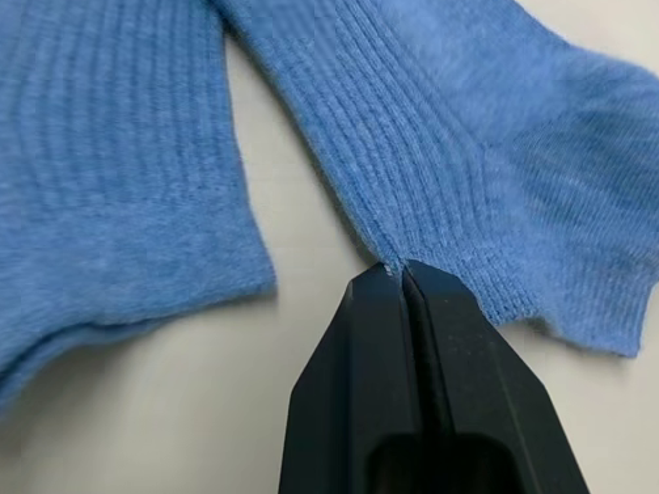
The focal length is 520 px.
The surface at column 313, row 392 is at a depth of 6.6cm.
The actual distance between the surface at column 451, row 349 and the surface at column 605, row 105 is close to 7.5cm.
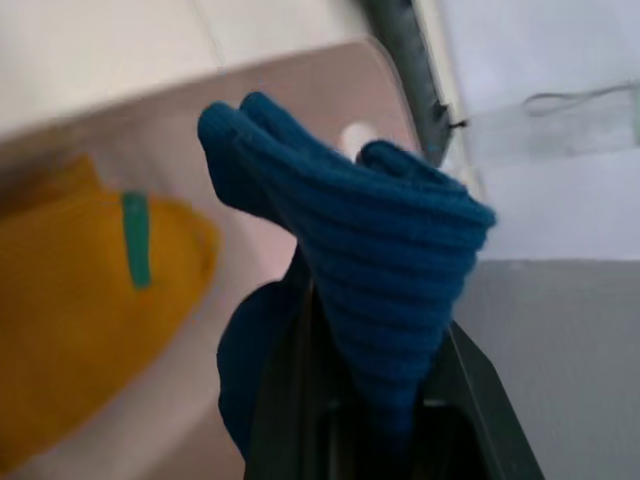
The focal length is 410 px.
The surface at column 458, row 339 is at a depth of 6.8cm.
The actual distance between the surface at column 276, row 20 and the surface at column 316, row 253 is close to 28.6cm.
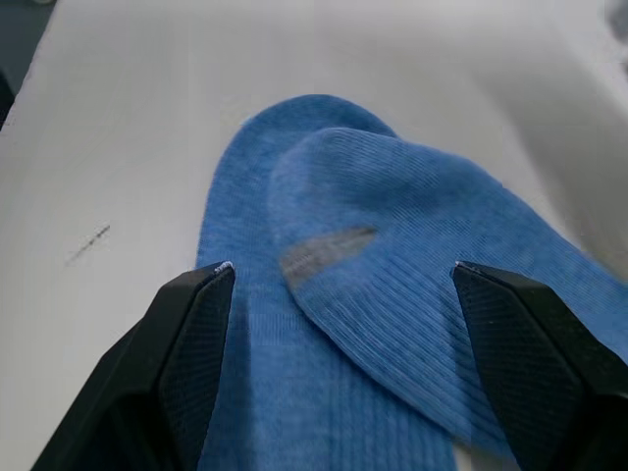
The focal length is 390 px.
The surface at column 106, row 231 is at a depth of 12.8cm.
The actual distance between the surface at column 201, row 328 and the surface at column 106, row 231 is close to 7.4cm.
